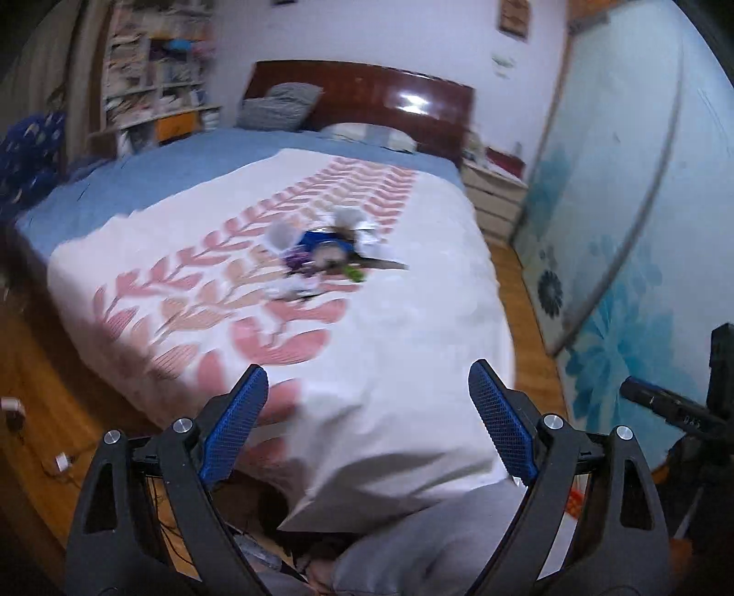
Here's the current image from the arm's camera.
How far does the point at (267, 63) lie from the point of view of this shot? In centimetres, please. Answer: The point at (267, 63) sits about 167.6 centimetres away.
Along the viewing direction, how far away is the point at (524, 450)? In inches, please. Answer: Around 2.6 inches.
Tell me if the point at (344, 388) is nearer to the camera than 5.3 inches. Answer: no
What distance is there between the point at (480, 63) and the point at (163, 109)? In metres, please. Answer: Roughly 2.544 metres in a straight line.
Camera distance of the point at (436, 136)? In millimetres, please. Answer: It's 1766 millimetres away.
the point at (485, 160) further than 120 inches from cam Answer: no
